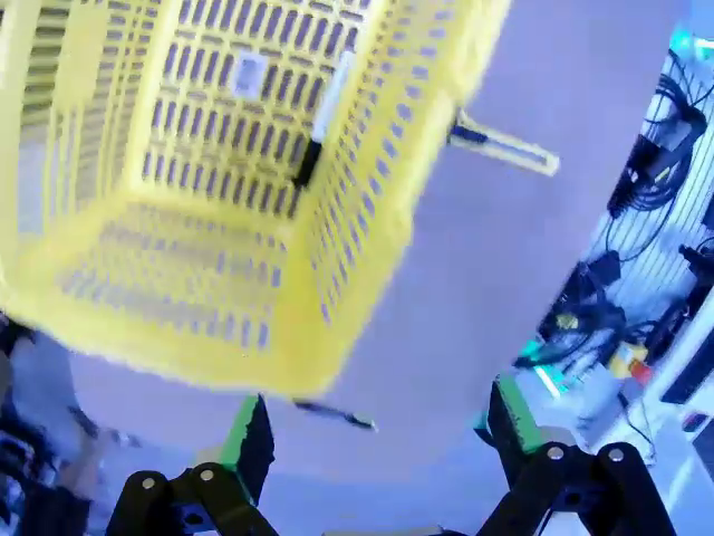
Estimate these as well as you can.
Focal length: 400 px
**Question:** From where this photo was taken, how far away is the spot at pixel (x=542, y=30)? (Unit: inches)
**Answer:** It's 12.5 inches away.

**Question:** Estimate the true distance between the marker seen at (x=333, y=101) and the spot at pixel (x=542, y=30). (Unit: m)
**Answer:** Somewhere around 0.222 metres.

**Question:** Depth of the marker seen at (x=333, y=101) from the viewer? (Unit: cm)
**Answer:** I'd estimate 33.5 centimetres.

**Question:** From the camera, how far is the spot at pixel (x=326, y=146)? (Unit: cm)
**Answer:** 34.9 centimetres or so.

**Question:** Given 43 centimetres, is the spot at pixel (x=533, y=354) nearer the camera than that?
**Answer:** Nope.

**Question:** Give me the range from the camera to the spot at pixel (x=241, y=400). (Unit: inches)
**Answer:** The depth is 20.3 inches.

